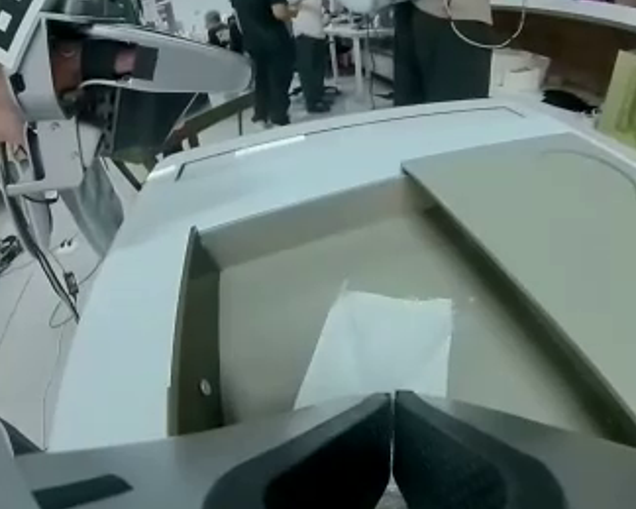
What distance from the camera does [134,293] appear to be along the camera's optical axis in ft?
0.73

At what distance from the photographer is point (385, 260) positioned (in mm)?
187

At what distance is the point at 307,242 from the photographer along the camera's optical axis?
216 millimetres

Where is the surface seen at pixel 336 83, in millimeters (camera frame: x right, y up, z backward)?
(176, 2368, -3820)

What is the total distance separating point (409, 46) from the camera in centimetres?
82.5

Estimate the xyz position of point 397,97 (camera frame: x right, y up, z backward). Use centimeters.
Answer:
(27.3, 58.6, -99.5)

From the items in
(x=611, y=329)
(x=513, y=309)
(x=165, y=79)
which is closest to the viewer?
(x=611, y=329)

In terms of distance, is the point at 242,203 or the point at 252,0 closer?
the point at 242,203

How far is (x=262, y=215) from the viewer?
0.20 m

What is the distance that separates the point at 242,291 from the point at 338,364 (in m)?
0.09

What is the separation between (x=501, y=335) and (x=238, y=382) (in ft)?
0.45

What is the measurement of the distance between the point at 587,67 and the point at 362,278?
1.83m

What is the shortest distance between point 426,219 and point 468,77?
0.80 metres

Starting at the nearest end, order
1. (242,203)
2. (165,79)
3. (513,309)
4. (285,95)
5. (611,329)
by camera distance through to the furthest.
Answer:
(611,329) < (513,309) < (165,79) < (242,203) < (285,95)

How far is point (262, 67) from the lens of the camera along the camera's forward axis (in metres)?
2.25

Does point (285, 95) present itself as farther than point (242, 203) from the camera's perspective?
Yes

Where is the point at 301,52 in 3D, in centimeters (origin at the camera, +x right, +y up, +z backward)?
(-24.0, 194.8, -260.8)

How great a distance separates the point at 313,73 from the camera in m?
2.71

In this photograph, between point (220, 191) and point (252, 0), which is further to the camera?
point (252, 0)

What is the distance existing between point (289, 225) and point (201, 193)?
0.532 ft

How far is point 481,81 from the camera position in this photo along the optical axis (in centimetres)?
73.3

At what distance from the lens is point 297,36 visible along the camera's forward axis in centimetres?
252.4

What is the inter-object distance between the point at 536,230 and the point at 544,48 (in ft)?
6.45
